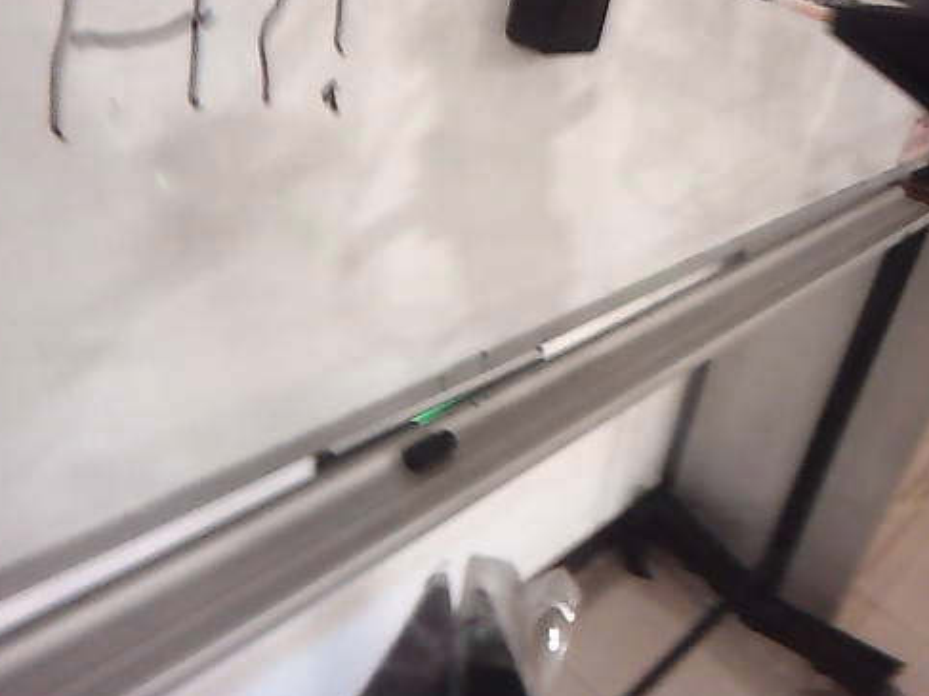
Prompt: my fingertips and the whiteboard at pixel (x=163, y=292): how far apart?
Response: Approximately 12.4in

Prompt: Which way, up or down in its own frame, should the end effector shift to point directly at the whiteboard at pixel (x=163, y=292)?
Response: Down

